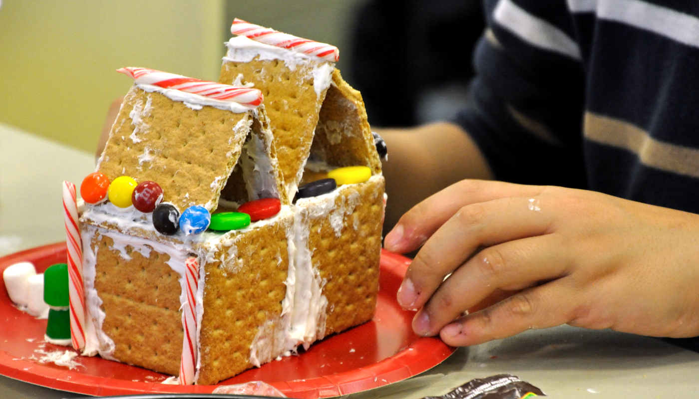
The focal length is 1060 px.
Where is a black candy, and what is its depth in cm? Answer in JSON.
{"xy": [316, 188], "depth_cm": 48.6}
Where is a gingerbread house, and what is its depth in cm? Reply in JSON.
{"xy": [216, 177], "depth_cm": 43.9}
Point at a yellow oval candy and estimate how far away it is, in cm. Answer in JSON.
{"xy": [350, 174], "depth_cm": 49.9}
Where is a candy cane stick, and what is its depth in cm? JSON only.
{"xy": [74, 266], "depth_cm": 46.8}
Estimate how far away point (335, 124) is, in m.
0.507
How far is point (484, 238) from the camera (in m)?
0.456
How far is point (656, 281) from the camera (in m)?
0.458
